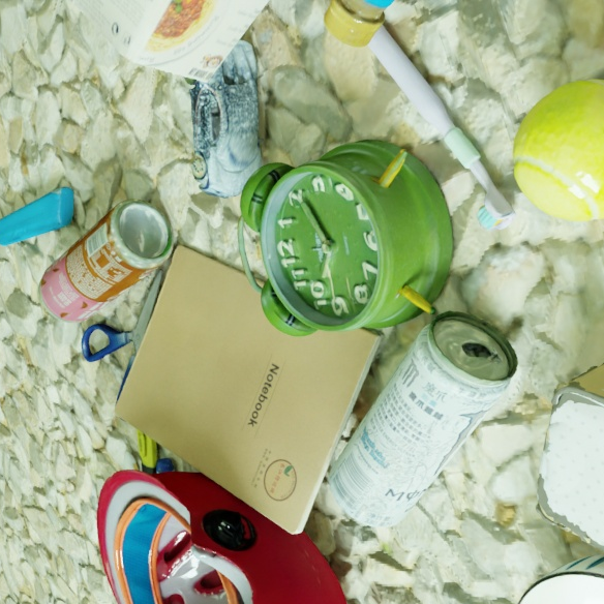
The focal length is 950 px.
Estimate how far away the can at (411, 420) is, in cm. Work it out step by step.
Endpoints: (486, 323), (354, 521)
True size ≈ 14.5 cm
Size in pixels = √((486 - 354)² + (521 - 323)²) = 238 px
Distance = focal length × true size / size in pixels = 950 × 14.5 / 238 = 57.9 cm
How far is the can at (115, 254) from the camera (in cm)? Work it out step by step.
Endpoints: (44, 305), (164, 214)
True size ≈ 12.5 cm
Size in pixels = √((164 - 44)² + (305 - 214)²) = 151 px
Distance = focal length × true size / size in pixels = 950 × 12.5 / 151 = 78.6 cm
